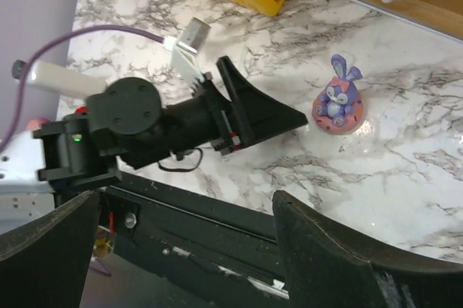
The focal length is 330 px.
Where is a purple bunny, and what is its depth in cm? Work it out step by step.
Location: (339, 98)
Edges: (326, 87), (357, 96)
Size in the image = sqrt((357 - 326)**2 + (96 - 87)**2) = 32 px
True size ~ 3.6 cm
Distance = focal length * true size / size in the image = 330 * 3.6 / 32 = 37.1 cm
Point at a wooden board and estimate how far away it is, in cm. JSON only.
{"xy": [432, 4], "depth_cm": 36.9}
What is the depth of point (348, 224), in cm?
41.2
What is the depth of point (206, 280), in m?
0.523
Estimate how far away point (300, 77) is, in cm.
46.6
